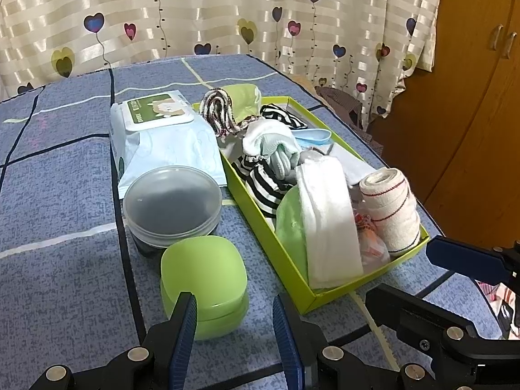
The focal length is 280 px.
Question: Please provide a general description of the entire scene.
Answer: A blue cloth-covered surface with dark and pale lines holds a green-rimmed bin of assorted fabric items, a soft light-blue package and two lidded containers. Behind it hangs a pale curtain patterned with heart-shaped balloons, and a cabinet stands to the right. Black gripper parts are visible along the lower edge and at the lower right.

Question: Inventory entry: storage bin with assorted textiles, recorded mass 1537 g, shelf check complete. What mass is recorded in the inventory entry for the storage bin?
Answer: The recorded mass is 1537 g.

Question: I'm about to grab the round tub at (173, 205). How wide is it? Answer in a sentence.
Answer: The physical width of the round tub at (173, 205) comes out to 7 centimetres.

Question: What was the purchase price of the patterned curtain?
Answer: The photo cannot show that.

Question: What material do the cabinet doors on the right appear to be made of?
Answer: Brown wood

